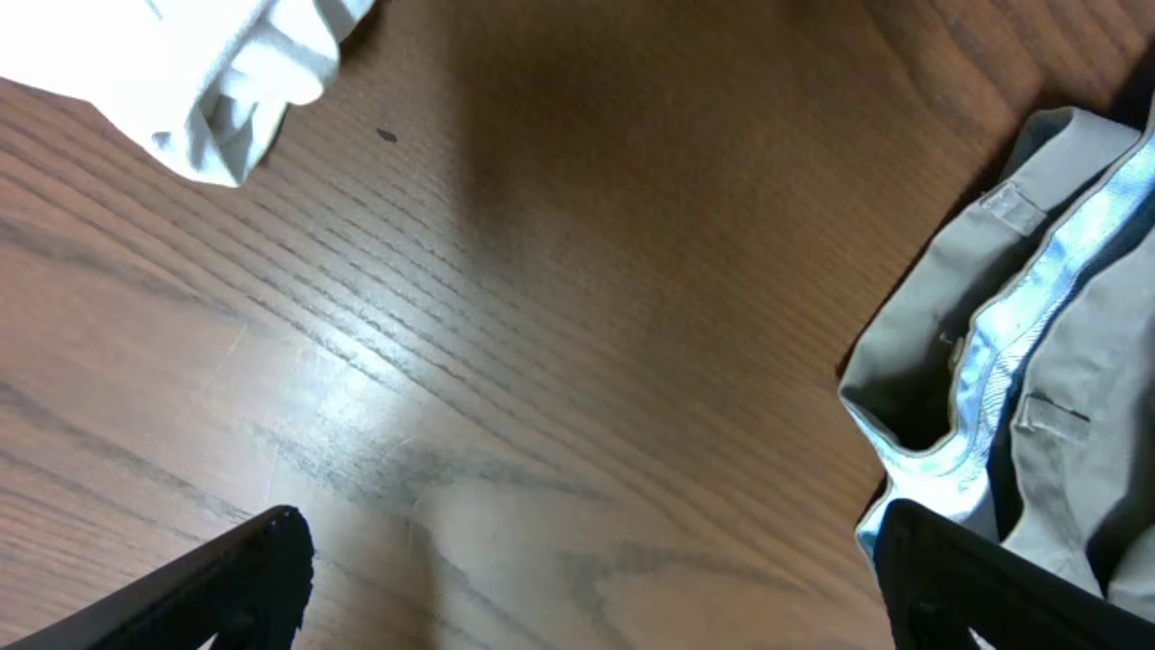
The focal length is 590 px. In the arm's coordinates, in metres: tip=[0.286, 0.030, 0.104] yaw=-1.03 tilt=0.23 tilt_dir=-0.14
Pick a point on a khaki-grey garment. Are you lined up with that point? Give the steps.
Khaki-grey garment: at (896, 380)
Spot straight below the gripper: (529, 330)
Gap right in the image ≈ 0.144 m
Gap up in the image ≈ -0.025 m
Image right, in the arm's axes = (cos(yaw), sin(yaw)) = (cos(-1.03), sin(-1.03)) = (0.515, -0.857)
Image up, in the arm's axes = (-sin(yaw), cos(yaw)) = (0.857, 0.515)
Move = gap right * image right + gap up * image up = 0.144 * (0.515, -0.857) + (-0.025) * (0.857, 0.515) = (0.053, -0.136) m
Goal = tip + move = (0.286, 0.030) + (0.053, -0.136) = (0.339, -0.106) m
Distance to move = sqrt(0.053^2 + (-0.136)^2) = 0.146 m
Lined up (within 0.02 m)? 0.146 >= 0.02, so no
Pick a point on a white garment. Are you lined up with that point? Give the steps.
White garment: at (194, 69)
Spot straight below the gripper: (529, 330)
Gap right in the image ≈ -0.079 m
Gap up in the image ≈ 0.079 m
Image right, in the arm's axes = (cos(yaw), sin(yaw)) = (cos(-1.03), sin(-1.03)) = (0.515, -0.857)
Image up, in the arm's axes = (-sin(yaw), cos(yaw)) = (0.857, 0.515)
Move = gap right * image right + gap up * image up = -0.079 * (0.515, -0.857) + 0.079 * (0.857, 0.515) = (0.027, 0.108) m
Goal = tip + move = (0.286, 0.030) + (0.027, 0.108) = (0.313, 0.138) m
Distance to move = sqrt(0.027^2 + 0.108^2) = 0.111 m
Lined up (within 0.02 m)? 0.111 >= 0.02, so no
